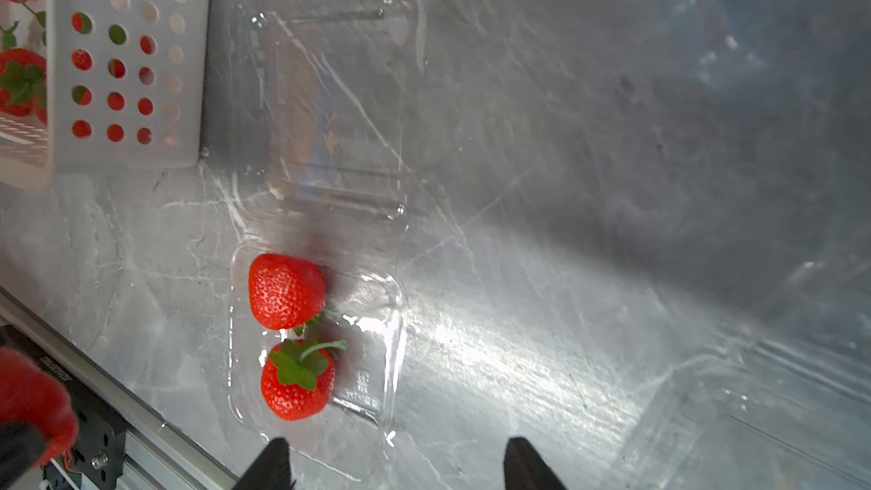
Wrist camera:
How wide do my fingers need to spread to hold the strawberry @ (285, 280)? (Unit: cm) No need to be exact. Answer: 4cm.
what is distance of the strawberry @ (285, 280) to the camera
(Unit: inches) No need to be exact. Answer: 7in.
